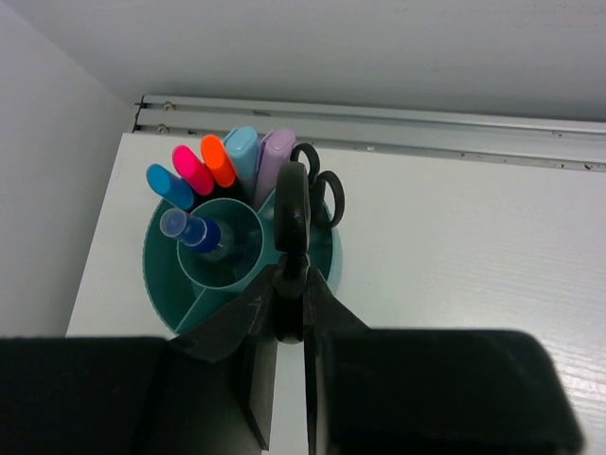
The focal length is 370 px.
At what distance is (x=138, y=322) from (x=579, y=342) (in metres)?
0.392

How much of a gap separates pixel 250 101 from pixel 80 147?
23.2cm

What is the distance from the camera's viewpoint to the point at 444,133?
0.367 m

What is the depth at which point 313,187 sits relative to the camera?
0.765ft

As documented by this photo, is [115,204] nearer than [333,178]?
No

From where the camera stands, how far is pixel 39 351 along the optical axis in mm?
33

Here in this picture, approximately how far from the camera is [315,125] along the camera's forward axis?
1.298 feet

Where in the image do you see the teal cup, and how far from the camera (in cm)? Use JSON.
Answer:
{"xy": [169, 284], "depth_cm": 28.8}

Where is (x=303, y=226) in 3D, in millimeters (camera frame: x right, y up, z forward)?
(-1, 2, 125)

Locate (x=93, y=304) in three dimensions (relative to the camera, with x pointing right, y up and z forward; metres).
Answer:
(-0.223, -0.076, 0.385)

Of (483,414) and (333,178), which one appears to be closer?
(483,414)

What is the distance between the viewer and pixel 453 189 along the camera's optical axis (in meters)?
0.335

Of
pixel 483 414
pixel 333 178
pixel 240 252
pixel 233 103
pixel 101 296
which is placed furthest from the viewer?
pixel 233 103

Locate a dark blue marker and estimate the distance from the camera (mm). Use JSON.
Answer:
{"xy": [191, 230], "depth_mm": 215}

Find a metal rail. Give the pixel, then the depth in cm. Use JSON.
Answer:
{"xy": [380, 122], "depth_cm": 38.4}

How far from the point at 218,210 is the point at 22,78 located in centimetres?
31.7

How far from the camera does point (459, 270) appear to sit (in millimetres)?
319

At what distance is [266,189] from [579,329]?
27.0 cm

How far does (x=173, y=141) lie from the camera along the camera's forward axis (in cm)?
40.9

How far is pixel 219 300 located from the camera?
10.54 inches
